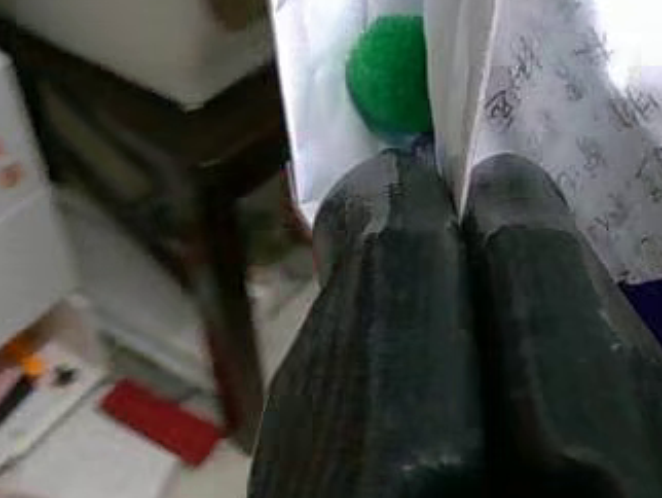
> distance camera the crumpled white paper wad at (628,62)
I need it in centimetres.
Around 10.1 centimetres.
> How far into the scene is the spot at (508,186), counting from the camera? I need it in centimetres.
9.1 centimetres, roughly.
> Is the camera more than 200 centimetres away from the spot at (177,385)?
Nope.
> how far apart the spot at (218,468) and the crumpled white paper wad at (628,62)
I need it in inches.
Just about 36.6 inches.
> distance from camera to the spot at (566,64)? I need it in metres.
I'd say 0.104 metres.
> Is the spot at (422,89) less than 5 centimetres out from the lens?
Nope.
